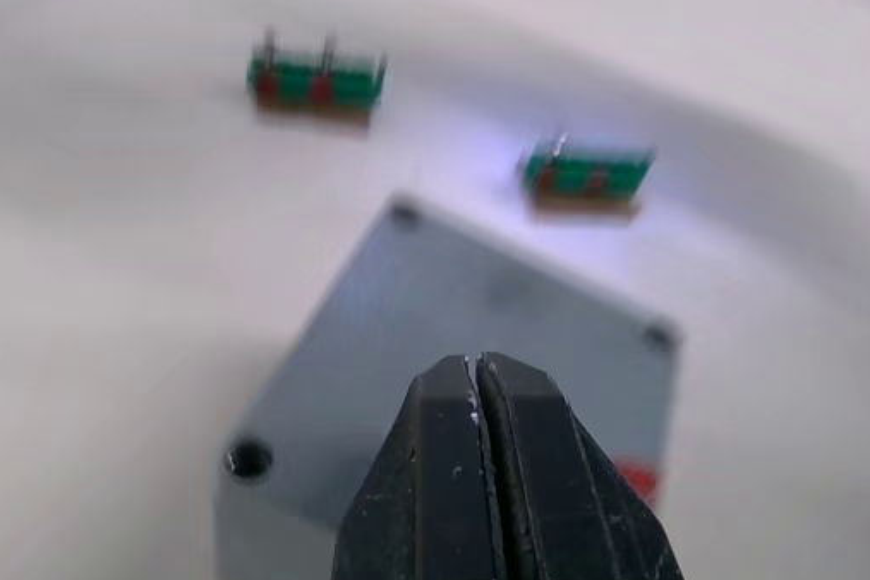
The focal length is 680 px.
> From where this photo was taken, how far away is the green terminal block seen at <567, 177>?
9.9 inches
